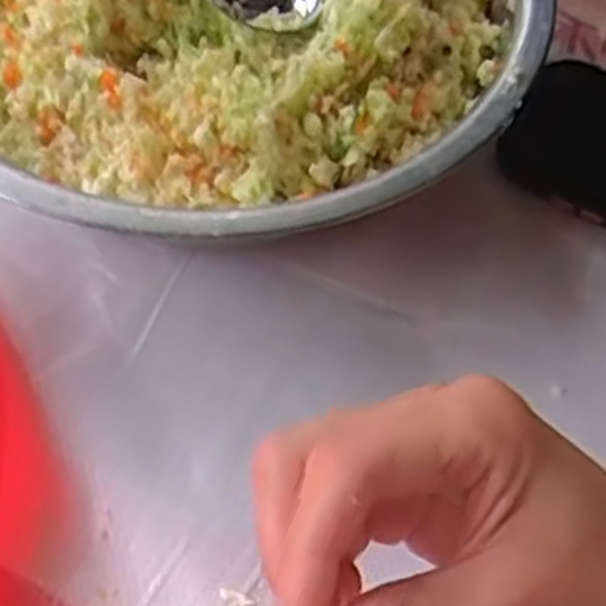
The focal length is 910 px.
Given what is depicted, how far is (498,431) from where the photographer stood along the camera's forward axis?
0.224m

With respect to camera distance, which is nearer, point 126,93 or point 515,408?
point 515,408

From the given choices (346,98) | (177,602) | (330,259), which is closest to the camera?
(177,602)

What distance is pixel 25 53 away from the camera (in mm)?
355

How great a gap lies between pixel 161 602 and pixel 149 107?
0.177m

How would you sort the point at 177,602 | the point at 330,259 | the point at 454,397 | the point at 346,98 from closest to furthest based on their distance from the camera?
the point at 454,397 < the point at 177,602 < the point at 346,98 < the point at 330,259

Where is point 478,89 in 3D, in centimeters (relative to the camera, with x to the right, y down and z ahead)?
(7.1, -8.7, 37.4)

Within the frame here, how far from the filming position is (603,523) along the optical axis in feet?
0.785

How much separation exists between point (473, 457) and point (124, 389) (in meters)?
0.167

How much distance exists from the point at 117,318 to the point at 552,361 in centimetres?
17.7

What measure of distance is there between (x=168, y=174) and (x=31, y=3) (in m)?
0.099

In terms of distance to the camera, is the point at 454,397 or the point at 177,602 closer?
the point at 454,397

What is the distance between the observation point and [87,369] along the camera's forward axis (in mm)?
350

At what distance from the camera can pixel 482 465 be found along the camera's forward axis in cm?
22.5

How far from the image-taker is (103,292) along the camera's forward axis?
0.373 metres

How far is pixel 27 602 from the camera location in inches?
12.13

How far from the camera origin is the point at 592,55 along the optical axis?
465 millimetres

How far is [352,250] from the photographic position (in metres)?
0.386

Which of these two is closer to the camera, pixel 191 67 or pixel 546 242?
pixel 191 67

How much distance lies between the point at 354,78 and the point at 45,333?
15.5 centimetres

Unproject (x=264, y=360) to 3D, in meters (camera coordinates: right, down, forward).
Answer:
(-0.016, 0.023, 0.362)

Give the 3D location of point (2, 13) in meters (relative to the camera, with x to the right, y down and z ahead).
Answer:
(-0.125, -0.120, 0.380)

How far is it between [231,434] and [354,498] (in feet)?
0.451
